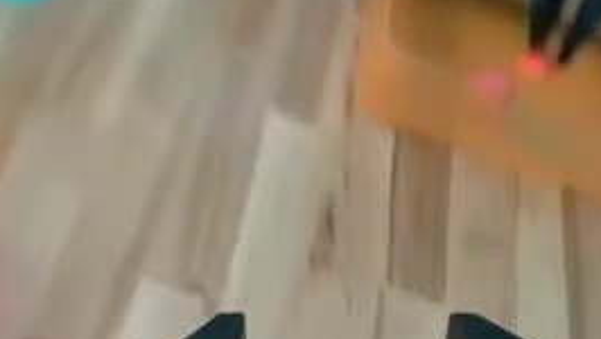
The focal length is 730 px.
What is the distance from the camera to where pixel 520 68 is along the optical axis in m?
0.599

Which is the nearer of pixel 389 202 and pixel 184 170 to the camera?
pixel 184 170

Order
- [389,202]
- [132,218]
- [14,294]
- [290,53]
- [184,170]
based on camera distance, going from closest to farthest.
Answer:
[14,294]
[132,218]
[184,170]
[389,202]
[290,53]

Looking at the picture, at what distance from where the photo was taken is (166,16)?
50.3 cm

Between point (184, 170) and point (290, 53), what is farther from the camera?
point (290, 53)

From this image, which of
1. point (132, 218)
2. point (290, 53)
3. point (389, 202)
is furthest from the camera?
point (290, 53)

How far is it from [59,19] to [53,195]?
5.23 inches

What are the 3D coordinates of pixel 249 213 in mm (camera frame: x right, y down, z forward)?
(-30, 27, 435)

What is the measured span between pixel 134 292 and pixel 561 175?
0.321 m

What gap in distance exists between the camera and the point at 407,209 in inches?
18.86

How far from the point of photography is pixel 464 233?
484mm

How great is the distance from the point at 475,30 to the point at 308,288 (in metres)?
0.295

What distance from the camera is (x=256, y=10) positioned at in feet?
1.766

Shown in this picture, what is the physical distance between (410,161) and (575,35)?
13.4 cm

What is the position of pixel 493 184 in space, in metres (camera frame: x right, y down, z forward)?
(0.136, 0.011, 0.520)

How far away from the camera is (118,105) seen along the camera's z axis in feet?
1.470

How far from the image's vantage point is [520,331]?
45.4cm

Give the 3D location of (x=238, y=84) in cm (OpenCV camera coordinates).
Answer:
(-4.1, -5.5, 49.0)

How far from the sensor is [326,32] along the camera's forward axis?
55.0 centimetres

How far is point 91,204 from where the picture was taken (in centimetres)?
40.2

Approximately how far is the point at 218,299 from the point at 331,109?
0.559 ft

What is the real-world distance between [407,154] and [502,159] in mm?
74
